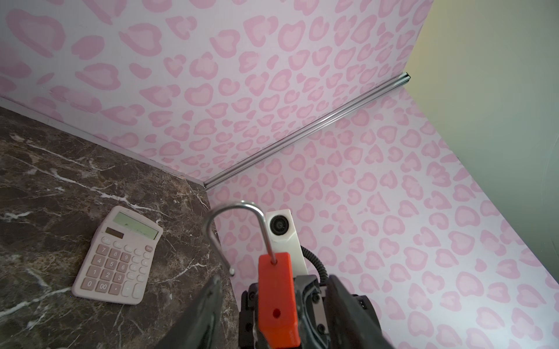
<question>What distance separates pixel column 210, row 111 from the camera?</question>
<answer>about 22 inches</answer>
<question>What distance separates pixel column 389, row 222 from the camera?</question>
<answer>about 28 inches</answer>
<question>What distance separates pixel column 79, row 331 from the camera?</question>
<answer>about 11 inches</answer>
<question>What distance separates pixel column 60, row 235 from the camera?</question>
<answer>about 12 inches</answer>
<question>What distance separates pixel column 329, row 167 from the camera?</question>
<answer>about 32 inches</answer>
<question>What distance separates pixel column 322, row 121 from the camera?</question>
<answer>about 32 inches</answer>
